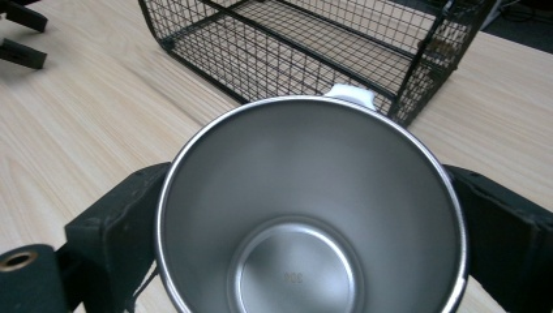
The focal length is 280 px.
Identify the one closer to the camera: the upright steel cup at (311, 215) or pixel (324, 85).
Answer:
the upright steel cup at (311, 215)
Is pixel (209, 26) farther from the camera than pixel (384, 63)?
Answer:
yes
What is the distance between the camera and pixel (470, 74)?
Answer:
33.8 cm
